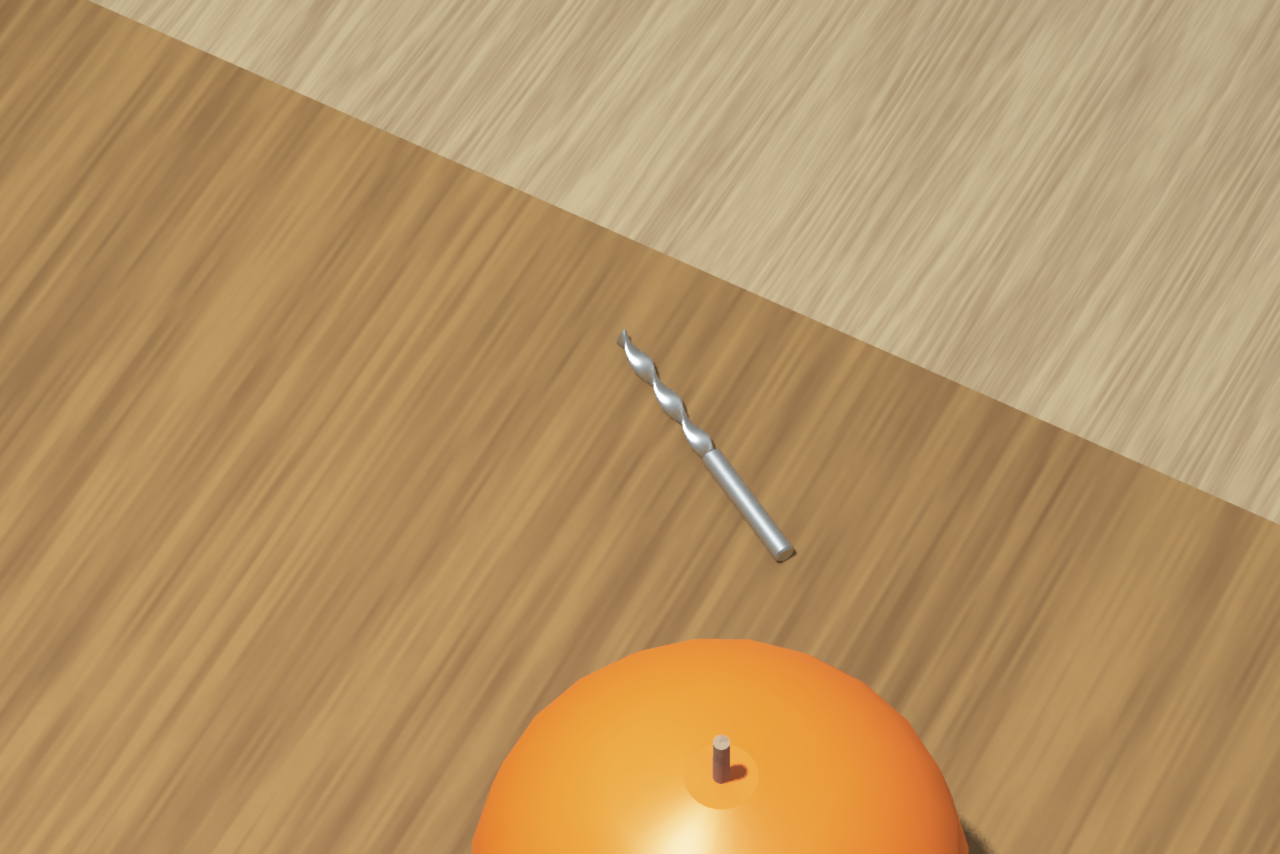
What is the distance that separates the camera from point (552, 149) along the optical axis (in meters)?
0.80

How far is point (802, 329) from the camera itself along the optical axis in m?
0.77

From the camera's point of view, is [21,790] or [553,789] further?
[21,790]

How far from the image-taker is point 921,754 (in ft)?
2.18

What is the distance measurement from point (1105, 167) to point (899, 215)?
0.127ft

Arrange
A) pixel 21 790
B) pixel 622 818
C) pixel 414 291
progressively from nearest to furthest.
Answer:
pixel 622 818, pixel 21 790, pixel 414 291

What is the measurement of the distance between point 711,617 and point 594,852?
10.4cm

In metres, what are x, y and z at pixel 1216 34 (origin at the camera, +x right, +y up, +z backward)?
(0.105, 0.072, -0.808)

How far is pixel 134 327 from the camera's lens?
77.4cm

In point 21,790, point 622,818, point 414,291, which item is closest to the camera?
point 622,818

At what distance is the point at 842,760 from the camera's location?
0.65m

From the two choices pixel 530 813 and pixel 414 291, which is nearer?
pixel 530 813

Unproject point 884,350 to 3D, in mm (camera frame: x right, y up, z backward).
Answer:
(43, 13, -770)

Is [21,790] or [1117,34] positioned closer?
[21,790]

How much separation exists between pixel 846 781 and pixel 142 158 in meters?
0.21

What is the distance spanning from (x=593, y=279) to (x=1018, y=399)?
78 mm

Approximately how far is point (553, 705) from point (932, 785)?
0.193 ft

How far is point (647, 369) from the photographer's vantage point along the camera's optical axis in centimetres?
76.4

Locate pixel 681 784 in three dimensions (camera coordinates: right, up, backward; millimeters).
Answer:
(6, -52, -643)

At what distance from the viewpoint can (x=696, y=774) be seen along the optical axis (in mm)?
644

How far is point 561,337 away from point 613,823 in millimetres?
149

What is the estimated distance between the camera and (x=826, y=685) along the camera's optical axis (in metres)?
0.66

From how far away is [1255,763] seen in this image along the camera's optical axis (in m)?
0.72
